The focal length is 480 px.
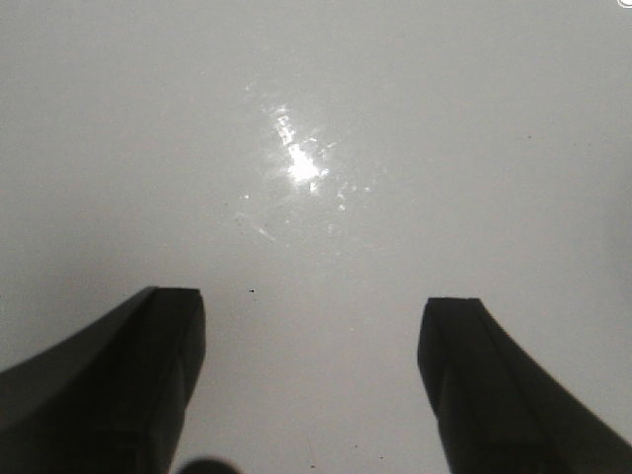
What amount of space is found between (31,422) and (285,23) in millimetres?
413

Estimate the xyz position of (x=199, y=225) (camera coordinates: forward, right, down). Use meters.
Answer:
(0.355, -0.086, 0.008)

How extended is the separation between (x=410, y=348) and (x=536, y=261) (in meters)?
0.105

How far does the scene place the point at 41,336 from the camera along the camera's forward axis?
330 millimetres

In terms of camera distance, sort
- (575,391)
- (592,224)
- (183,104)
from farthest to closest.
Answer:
(183,104)
(592,224)
(575,391)

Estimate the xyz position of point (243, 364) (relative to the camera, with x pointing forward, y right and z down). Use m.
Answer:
(0.314, -0.047, 0.097)

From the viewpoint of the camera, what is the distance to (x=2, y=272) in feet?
1.149

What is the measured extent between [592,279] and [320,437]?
20.3 centimetres

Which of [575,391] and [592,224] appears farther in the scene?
[592,224]

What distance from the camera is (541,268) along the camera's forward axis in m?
0.327

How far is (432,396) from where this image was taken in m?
0.100

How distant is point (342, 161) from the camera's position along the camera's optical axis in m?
0.369

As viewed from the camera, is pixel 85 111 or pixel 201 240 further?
pixel 85 111

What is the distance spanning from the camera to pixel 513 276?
0.326 meters

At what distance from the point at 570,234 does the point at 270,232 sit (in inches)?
8.20

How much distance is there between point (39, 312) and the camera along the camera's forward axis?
33.6 cm

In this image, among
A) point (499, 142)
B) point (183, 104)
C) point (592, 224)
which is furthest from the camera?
point (183, 104)

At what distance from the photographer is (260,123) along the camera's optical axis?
0.389 metres

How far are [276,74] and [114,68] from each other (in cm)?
14.2

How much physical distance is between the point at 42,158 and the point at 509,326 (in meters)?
0.369

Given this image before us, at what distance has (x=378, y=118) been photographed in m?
0.383

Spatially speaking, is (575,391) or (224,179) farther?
(224,179)

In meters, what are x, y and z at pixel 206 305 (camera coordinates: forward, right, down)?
(0.330, -0.075, 0.062)
